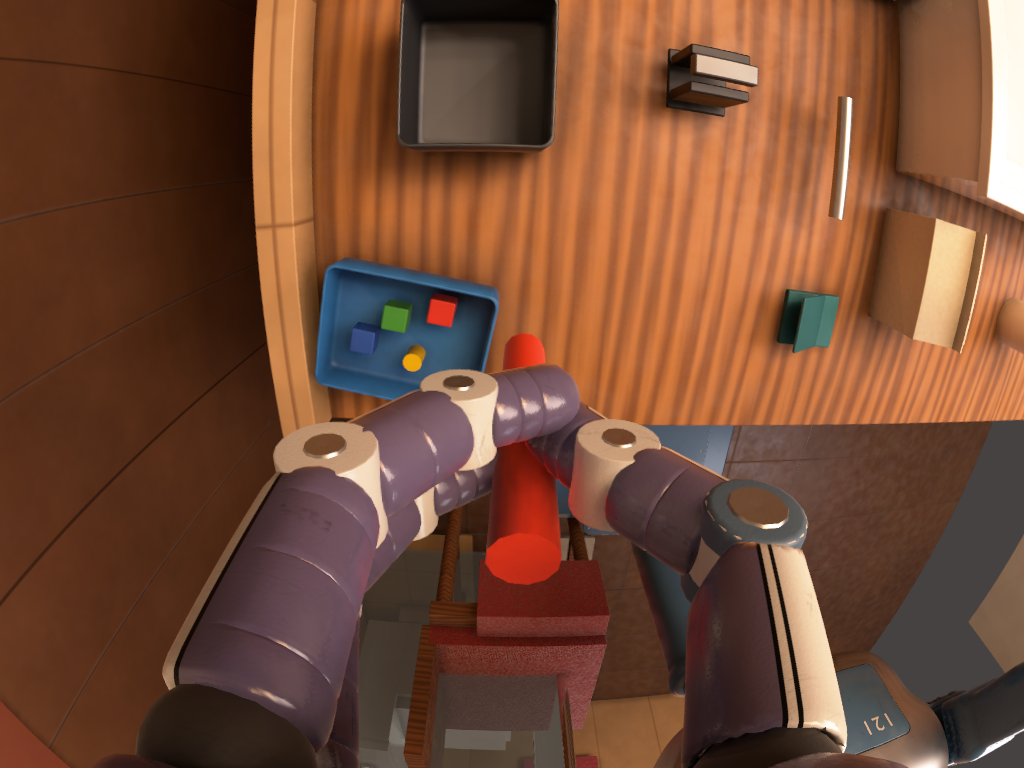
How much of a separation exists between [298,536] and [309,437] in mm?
26

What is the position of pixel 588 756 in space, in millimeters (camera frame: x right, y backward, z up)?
(351, -1837, -1710)

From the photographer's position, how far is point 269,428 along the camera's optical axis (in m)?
1.285

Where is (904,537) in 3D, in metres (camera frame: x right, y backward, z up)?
(1.894, -1.815, -0.741)

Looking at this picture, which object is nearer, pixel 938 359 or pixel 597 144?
pixel 597 144

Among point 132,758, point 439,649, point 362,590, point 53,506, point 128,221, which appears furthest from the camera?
point 439,649

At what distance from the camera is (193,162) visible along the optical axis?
812 mm

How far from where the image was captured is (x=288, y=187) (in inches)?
14.97

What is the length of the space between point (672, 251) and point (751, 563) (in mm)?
437

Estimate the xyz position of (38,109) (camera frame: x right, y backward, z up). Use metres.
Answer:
(-0.645, -0.385, 0.374)

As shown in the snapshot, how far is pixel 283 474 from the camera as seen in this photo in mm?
69

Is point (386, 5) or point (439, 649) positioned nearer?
point (386, 5)

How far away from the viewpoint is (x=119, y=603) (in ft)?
1.999

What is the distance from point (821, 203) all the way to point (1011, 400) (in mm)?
560

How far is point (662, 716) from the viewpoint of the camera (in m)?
2.062

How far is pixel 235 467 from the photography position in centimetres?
108.4

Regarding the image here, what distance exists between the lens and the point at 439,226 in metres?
0.447

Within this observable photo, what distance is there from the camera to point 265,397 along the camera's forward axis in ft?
4.130

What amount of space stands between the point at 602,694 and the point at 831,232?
243.4 cm

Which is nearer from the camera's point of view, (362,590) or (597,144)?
(362,590)

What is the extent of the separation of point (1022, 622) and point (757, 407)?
3.668 meters

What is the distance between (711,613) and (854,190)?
0.553m

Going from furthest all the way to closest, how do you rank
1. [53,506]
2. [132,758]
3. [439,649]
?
[439,649] → [53,506] → [132,758]
